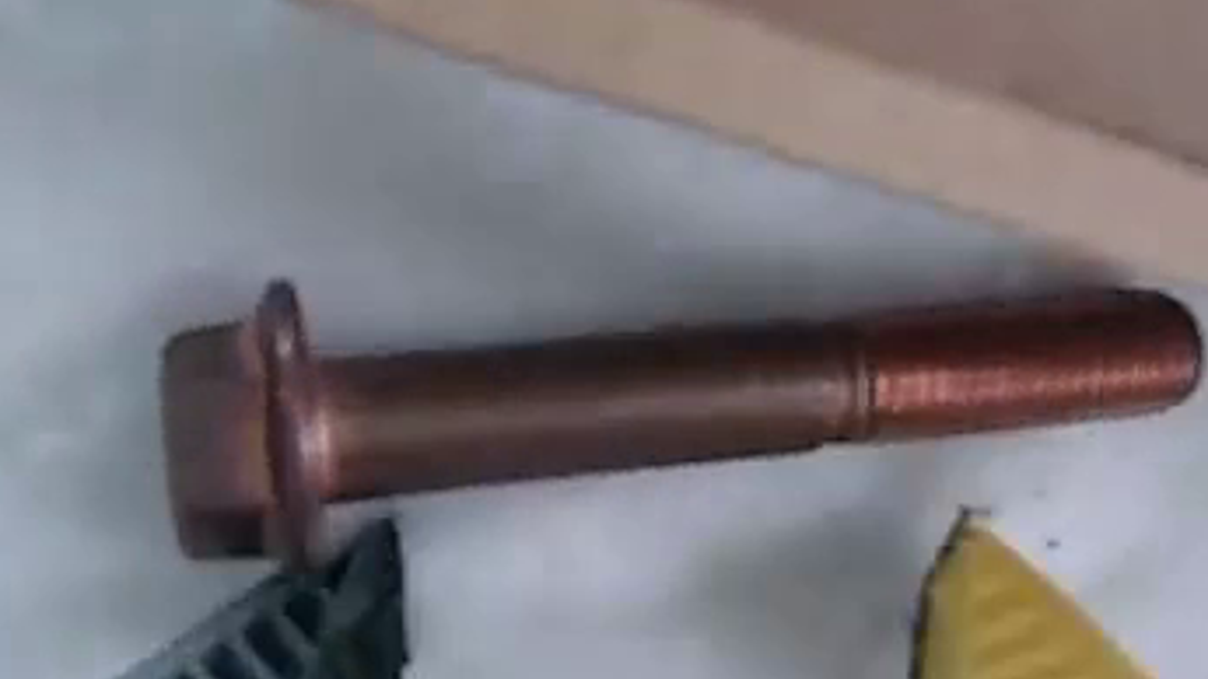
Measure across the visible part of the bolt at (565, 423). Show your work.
Physical span ~ 7.4 cm
Opposite edges: (162, 423), (1090, 423)
Apparent span = 1090 - 162 = 928 px
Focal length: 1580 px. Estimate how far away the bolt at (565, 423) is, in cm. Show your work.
Depth = focal length * physical span / apparent span = 1580 * 7.4 / 928 = 12.6 cm
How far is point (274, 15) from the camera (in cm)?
11.9
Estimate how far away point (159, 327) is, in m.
0.12
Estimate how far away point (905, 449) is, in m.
0.13
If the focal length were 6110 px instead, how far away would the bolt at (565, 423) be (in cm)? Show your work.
Depth = focal length * physical span / apparent span = 6110 * 7.4 / 928 = 48.7 cm
